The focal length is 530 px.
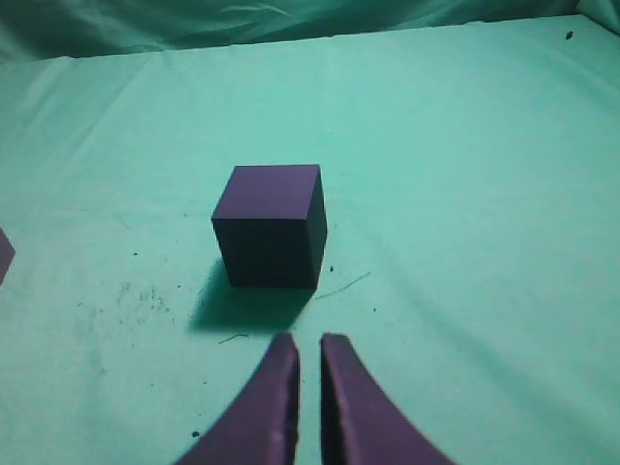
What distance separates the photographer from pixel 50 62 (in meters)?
0.724

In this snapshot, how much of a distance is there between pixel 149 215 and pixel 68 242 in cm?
5.9

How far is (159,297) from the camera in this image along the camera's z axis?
0.330 meters

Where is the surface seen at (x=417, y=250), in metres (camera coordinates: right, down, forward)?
(0.068, 0.011, 0.337)

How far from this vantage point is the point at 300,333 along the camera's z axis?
29.5 centimetres

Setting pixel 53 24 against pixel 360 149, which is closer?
pixel 360 149

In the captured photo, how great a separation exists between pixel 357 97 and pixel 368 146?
0.099 metres

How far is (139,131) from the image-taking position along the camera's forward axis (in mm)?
517

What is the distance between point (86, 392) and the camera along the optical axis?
0.924 ft

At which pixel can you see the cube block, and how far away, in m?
(270, 233), 0.298 m

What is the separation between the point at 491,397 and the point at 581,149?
0.245m

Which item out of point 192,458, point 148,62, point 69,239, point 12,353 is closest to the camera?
point 192,458

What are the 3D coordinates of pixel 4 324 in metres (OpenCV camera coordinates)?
(-0.187, 0.056, 0.328)

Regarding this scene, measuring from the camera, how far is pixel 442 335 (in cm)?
28.3

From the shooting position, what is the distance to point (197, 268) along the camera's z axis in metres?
0.348

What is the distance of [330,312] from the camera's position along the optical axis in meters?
0.304

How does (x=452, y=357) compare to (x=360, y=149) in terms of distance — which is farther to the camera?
(x=360, y=149)

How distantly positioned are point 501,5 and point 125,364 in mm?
620
